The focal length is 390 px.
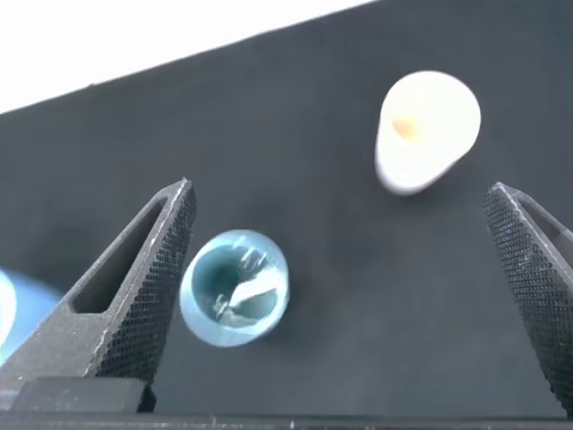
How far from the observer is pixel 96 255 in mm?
391

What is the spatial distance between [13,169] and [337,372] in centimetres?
39.9

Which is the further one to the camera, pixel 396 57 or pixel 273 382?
pixel 396 57

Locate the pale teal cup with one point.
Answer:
(233, 287)

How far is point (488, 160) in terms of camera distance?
388 millimetres

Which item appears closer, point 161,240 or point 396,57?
point 161,240

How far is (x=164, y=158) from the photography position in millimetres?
416

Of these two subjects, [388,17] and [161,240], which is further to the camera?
[388,17]

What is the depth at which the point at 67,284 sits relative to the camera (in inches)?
15.17

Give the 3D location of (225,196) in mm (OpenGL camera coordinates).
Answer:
(-62, 19, -398)

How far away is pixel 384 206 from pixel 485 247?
0.103 meters

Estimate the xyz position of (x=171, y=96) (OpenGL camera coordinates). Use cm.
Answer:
(-12.9, 13.3, -43.7)

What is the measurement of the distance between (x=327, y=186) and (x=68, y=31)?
0.302 metres

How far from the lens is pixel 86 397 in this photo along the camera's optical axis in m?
0.062

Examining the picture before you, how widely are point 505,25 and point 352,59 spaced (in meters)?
0.187

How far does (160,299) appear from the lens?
0.095 metres

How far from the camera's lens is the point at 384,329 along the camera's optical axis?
0.346m

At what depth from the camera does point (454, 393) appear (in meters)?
0.323
